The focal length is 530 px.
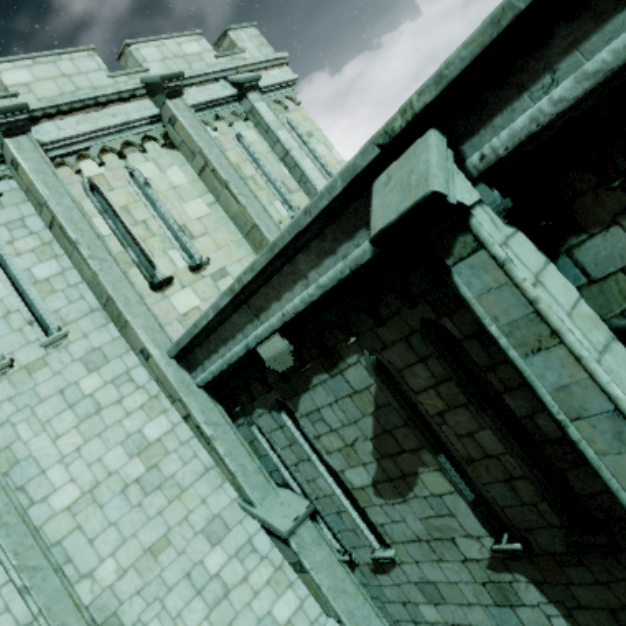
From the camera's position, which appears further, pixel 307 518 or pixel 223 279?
pixel 223 279

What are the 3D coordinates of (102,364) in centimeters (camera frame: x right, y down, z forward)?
(-346, 84, 826)

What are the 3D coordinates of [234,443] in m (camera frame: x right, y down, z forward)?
(-1.31, 2.09, 8.49)

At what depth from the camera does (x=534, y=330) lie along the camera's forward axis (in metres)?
4.44

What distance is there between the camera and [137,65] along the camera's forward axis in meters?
11.4

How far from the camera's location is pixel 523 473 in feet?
18.8

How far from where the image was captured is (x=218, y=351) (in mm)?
7752

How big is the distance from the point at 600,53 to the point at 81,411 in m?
7.50

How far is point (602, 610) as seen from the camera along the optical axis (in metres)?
5.90

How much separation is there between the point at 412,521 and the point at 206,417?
336cm

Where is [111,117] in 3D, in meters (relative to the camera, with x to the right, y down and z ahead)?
(-4.17, -4.03, 10.18)

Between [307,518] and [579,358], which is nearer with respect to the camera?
[579,358]

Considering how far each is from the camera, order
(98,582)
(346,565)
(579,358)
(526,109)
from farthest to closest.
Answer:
(346,565)
(98,582)
(579,358)
(526,109)

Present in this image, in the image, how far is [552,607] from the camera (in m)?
6.28

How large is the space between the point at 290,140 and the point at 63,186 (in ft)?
20.0

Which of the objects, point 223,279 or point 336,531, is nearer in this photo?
point 336,531

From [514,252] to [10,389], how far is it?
693 centimetres

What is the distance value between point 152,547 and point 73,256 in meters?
4.81

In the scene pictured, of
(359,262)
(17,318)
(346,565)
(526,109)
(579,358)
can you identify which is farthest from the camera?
(346,565)

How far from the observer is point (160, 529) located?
7626 millimetres

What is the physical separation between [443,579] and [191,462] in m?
3.87

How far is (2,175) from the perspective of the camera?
27.9 feet

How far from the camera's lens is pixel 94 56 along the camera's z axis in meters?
10.6
